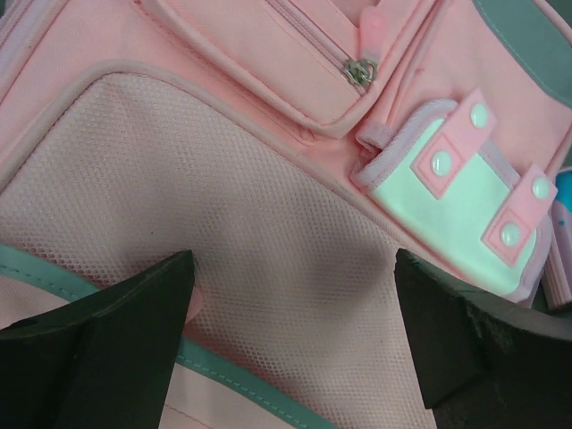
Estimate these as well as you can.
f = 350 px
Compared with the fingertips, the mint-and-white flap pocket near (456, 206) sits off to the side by 3 inches right.
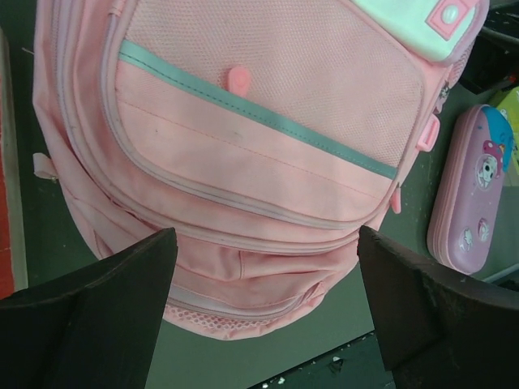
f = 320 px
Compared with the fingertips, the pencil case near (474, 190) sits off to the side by 10 inches right.
